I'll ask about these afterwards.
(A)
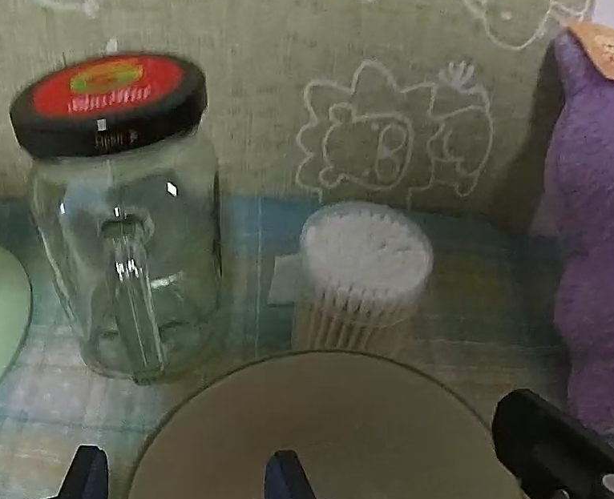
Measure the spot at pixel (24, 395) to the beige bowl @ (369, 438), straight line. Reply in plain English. distance from the spot at pixel (24, 395) to the beige bowl @ (369, 438) is roughly 17.0 cm
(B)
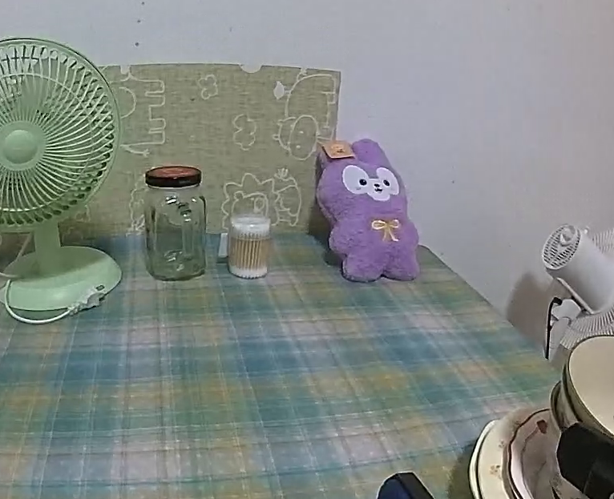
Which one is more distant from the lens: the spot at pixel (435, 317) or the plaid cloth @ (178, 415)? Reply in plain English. Between the plaid cloth @ (178, 415) and the spot at pixel (435, 317), the one that lies farther from the camera is the spot at pixel (435, 317).
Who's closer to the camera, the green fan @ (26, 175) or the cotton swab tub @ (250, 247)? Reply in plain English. Measured from the camera, the closer of the green fan @ (26, 175) and the cotton swab tub @ (250, 247) is the green fan.
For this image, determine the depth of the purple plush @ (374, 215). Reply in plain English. The z-distance from the camera to the purple plush @ (374, 215) is 68.1 cm.
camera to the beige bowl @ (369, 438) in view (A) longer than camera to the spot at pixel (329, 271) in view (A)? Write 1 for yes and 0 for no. 0
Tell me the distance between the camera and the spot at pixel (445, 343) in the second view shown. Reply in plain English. The spot at pixel (445, 343) in the second view shown has a depth from the camera of 54.6 cm.
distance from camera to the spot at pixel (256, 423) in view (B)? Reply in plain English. The spot at pixel (256, 423) in view (B) appears at a camera distance of 38.7 cm.
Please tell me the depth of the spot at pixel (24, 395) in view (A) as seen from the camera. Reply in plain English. Seen from the camera, the spot at pixel (24, 395) in view (A) lies at a depth of 20.7 cm.
